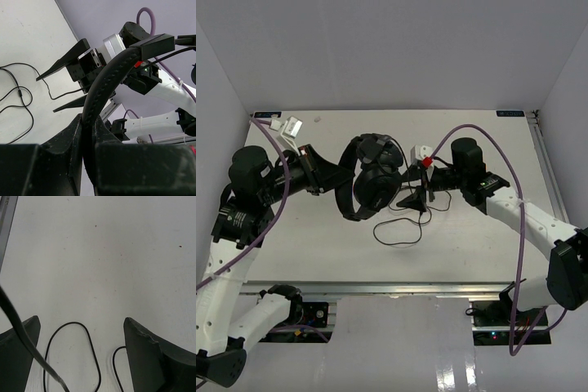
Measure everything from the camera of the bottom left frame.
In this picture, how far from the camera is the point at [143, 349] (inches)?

3.9 inches

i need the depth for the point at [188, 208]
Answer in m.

0.545 metres

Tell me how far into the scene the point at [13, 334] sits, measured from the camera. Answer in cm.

10.3 centimetres

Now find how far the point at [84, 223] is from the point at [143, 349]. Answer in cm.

44.5 centimetres

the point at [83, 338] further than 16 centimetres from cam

Yes

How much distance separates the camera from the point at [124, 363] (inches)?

13.4 inches

